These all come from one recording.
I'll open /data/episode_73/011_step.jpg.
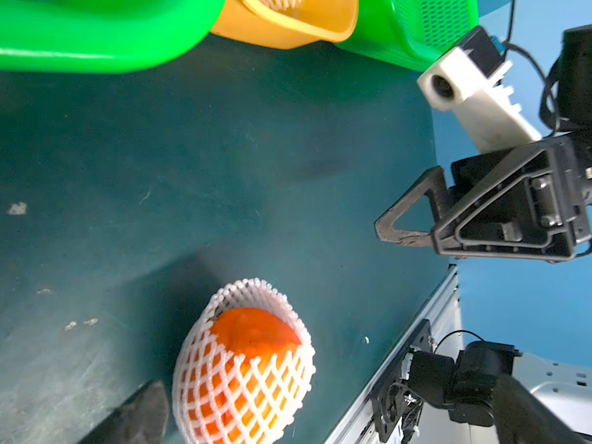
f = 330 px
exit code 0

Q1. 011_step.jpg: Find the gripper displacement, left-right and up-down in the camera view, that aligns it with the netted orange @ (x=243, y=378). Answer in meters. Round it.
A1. left: 0.05, down: 0.07

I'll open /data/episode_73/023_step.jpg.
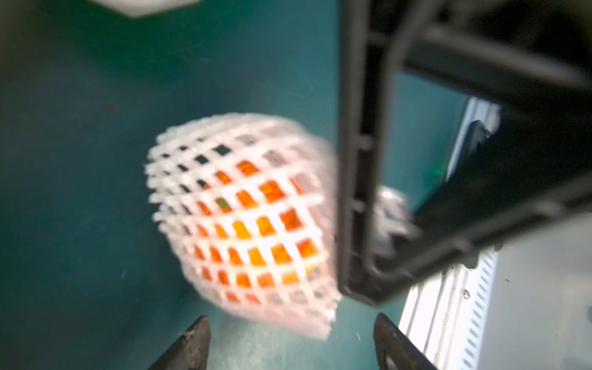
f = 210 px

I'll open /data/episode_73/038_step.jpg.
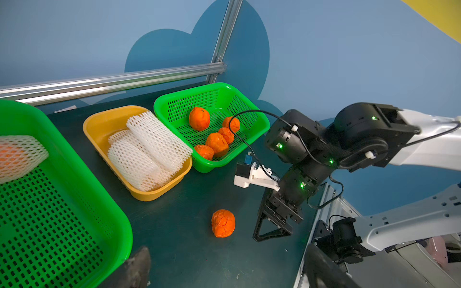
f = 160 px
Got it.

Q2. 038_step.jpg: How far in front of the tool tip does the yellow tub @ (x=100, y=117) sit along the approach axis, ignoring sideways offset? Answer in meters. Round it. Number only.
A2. 0.32

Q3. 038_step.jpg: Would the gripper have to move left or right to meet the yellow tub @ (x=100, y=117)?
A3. left

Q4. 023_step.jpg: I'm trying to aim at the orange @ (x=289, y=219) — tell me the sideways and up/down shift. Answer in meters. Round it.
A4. left: 0.00, up: 0.04

